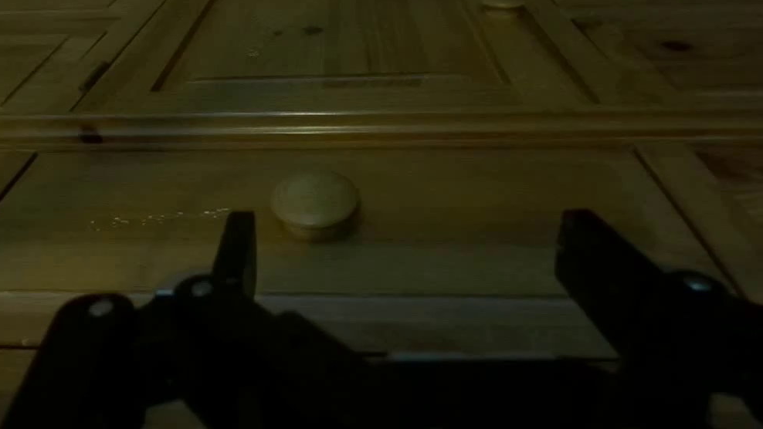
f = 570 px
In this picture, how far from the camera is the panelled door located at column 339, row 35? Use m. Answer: Maybe 0.53 metres.
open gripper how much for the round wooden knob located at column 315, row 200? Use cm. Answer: Somewhere near 5 centimetres.
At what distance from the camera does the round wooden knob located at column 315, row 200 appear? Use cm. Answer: Roughly 29 centimetres.
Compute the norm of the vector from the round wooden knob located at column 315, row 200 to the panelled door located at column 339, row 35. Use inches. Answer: It comes to 11 inches.
